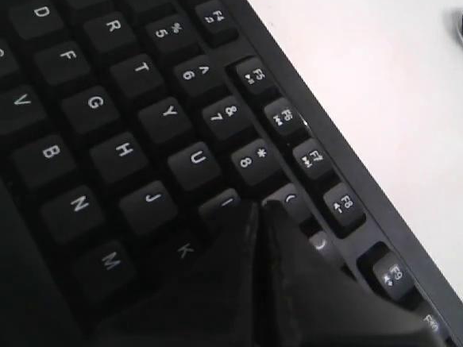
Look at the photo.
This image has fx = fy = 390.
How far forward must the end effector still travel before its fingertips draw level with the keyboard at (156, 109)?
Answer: about 2.8 cm
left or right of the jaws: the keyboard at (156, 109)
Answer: left
